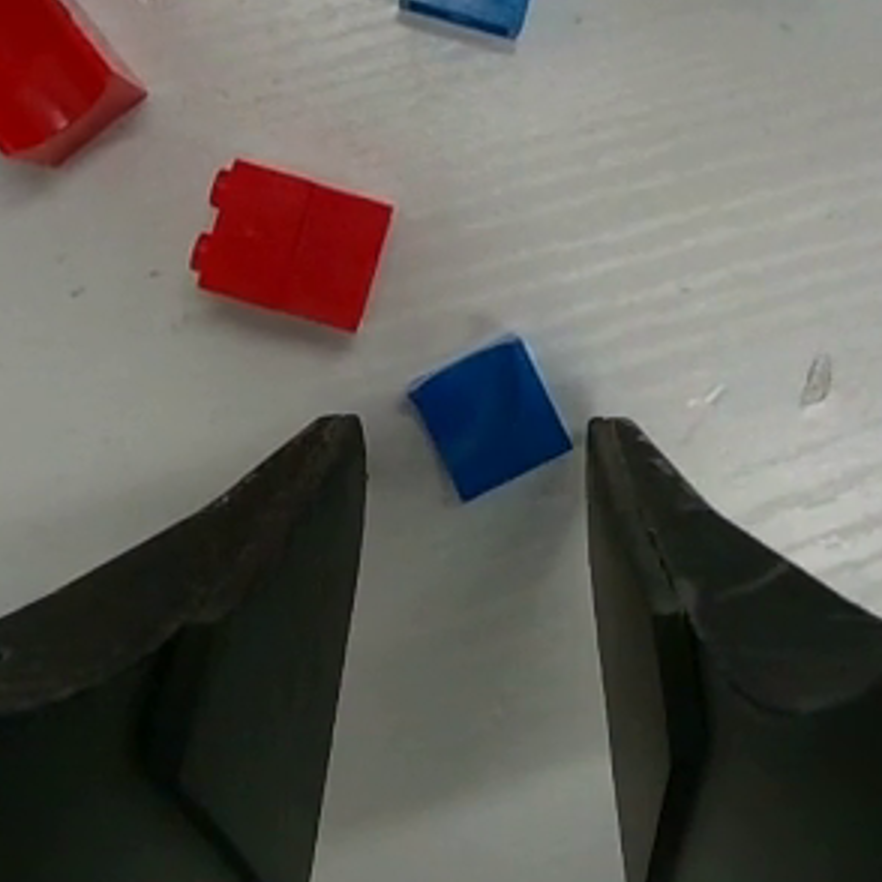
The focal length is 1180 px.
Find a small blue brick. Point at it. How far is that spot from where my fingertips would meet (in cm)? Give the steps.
Where the fingertips would meet: at (486, 424), depth ≈ 14.9 cm
Small blue brick: at (490, 415), depth ≈ 15.2 cm
Forward = object depth - fingertip depth = 15.2 - 14.9 = 0.3 cm
Right of the fingertips ≈ 0.0 cm
Down from the fingertips ≈ -0.1 cm
Straight-line distance = √(forward² + right² + down²) = √(0.3² + 0.0² + (-0.1)²) = 0.3 cm
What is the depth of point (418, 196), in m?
0.15
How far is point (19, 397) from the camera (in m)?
0.15
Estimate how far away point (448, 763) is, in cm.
16.0
